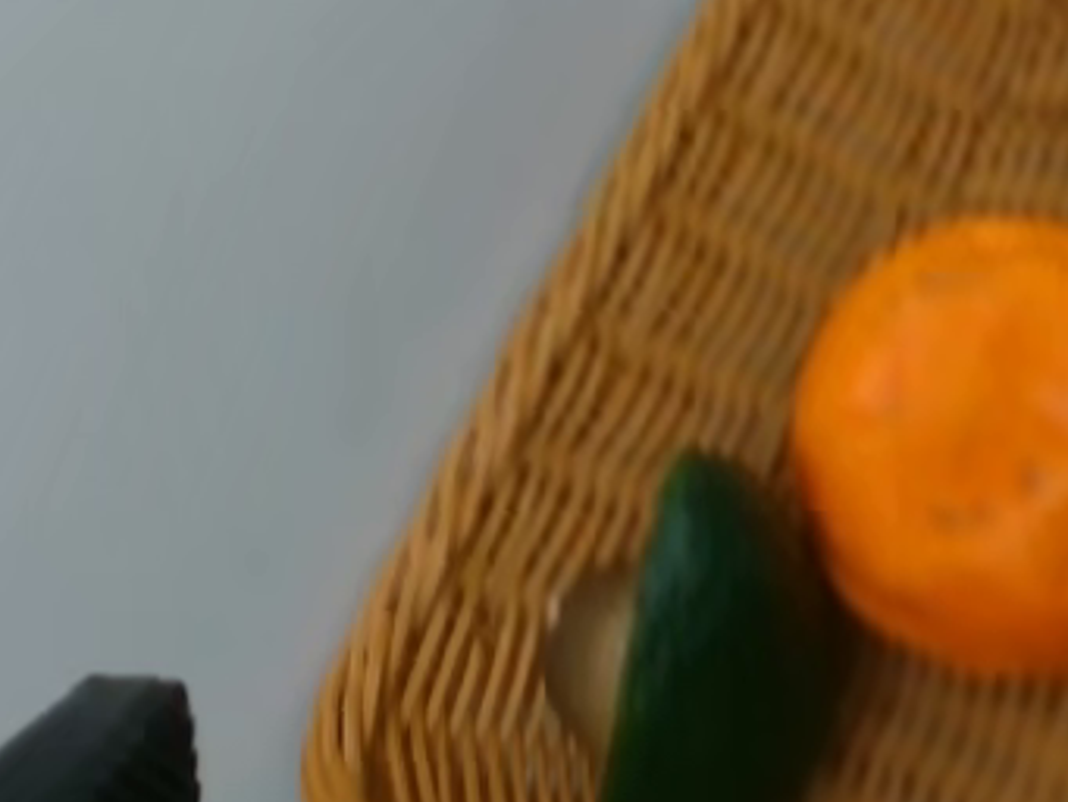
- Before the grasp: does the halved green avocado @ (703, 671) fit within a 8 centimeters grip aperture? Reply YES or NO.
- YES
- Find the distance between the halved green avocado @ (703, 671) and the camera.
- Estimated at 27.9 centimeters.
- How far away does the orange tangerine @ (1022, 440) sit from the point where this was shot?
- Roughly 28.4 centimeters from the viewpoint.
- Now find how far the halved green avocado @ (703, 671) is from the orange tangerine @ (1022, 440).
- roughly 5.8 centimeters
